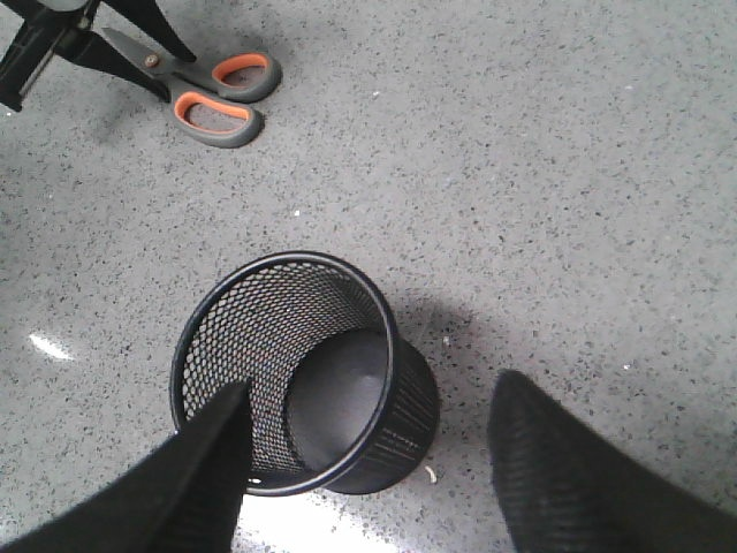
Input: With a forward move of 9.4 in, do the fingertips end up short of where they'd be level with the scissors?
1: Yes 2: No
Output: 1
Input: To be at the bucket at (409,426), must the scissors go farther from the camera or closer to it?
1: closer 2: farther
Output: 1
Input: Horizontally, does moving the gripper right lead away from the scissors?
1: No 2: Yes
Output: 2
